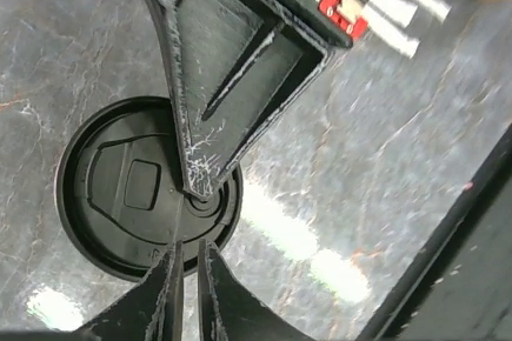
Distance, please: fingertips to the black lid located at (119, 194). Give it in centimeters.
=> 6.3
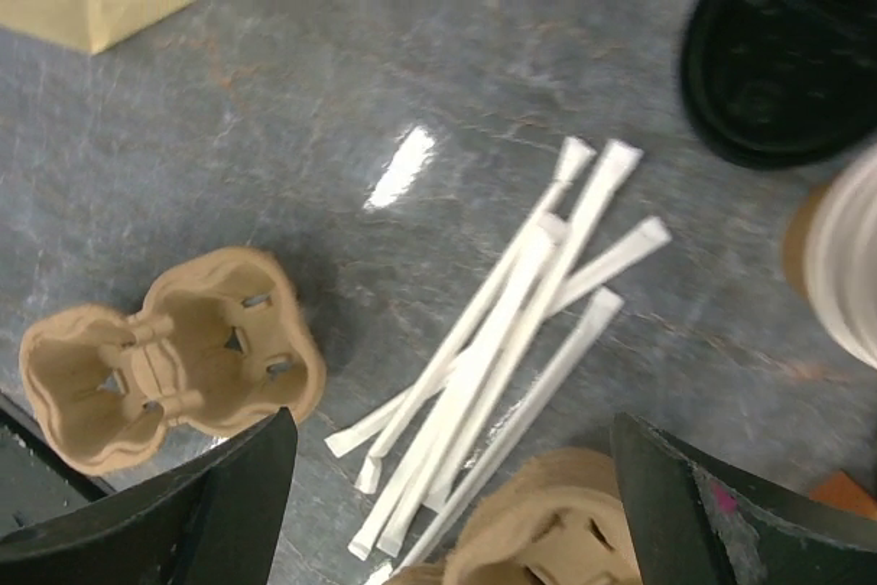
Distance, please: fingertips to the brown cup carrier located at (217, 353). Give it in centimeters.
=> 25.3
